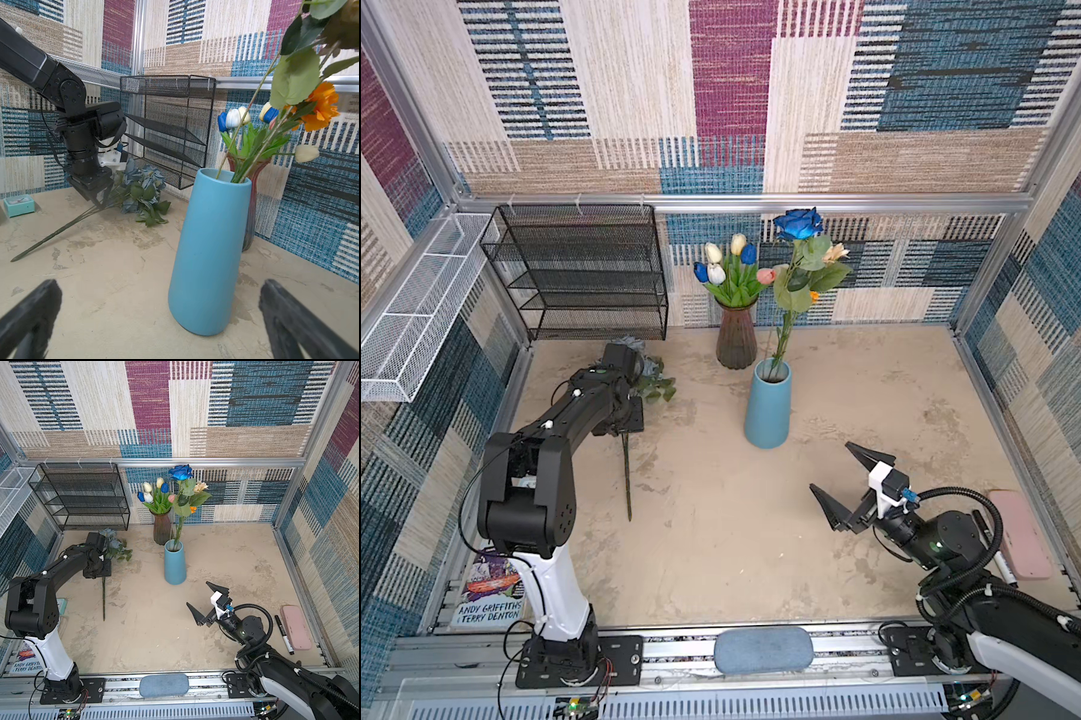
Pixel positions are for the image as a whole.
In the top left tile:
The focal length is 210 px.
Q: whats the distance to the blue vase at x=209, y=249 from the gripper fingers
A: 18.9 centimetres
